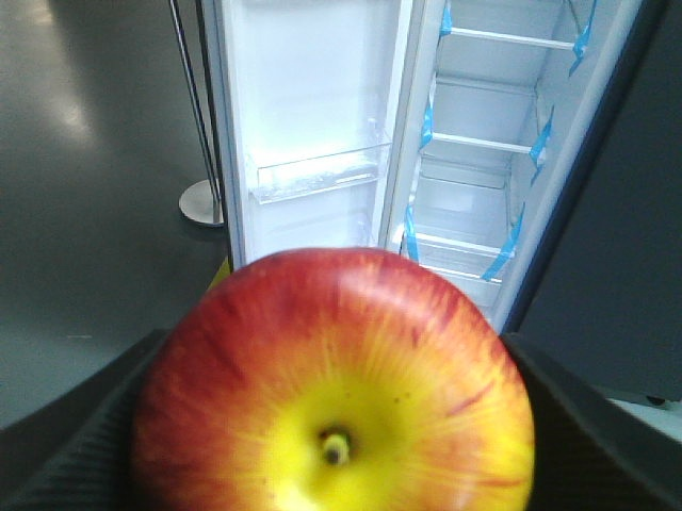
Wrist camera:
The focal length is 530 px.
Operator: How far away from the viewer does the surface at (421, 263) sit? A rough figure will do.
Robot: Approximately 1.5 m
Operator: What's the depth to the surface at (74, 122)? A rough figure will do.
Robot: Approximately 2.4 m
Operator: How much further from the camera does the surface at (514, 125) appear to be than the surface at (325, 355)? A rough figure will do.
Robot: Approximately 1.5 m
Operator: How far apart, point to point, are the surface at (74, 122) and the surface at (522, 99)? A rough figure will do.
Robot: Approximately 2.0 m
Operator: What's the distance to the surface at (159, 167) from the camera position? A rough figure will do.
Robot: Approximately 2.2 m
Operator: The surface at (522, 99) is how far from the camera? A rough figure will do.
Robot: Approximately 1.5 m
